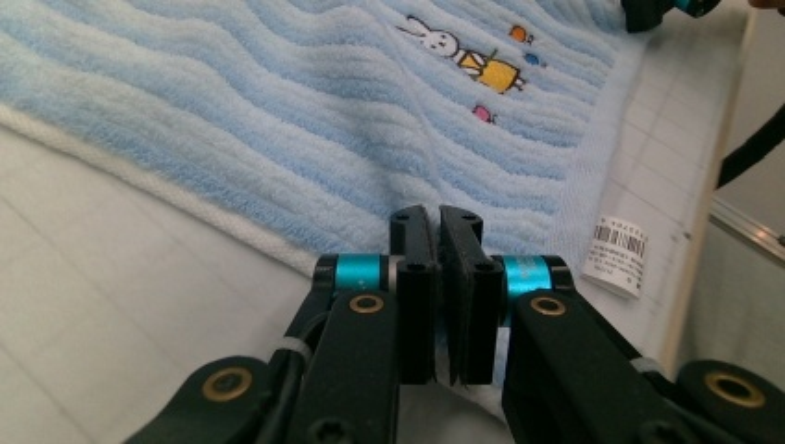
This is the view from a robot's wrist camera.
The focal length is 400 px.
Question: Does the white label at pixel (617, 254) fit in 3 centimetres of space side to side?
Answer: Yes.

